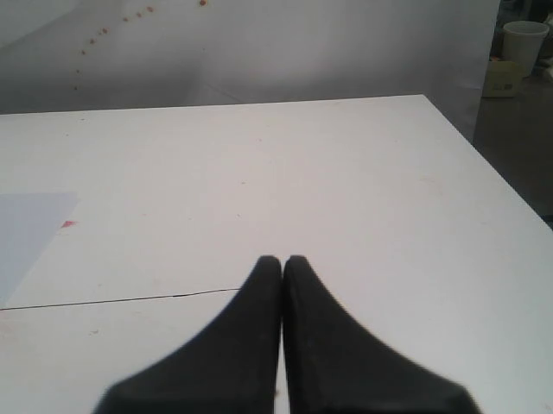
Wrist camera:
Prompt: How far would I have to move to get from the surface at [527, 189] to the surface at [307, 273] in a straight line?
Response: 167.0cm.

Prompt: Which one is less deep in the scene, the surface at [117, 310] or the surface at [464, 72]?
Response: The surface at [117, 310].

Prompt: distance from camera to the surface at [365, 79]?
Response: 71.3cm.

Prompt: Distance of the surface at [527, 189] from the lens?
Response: 152.0cm.

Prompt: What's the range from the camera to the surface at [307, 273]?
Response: 10.2cm.

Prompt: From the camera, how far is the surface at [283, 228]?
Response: 41.3cm.

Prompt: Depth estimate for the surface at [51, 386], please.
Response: 28.3cm.

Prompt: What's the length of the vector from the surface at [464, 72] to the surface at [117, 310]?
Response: 64.3cm.

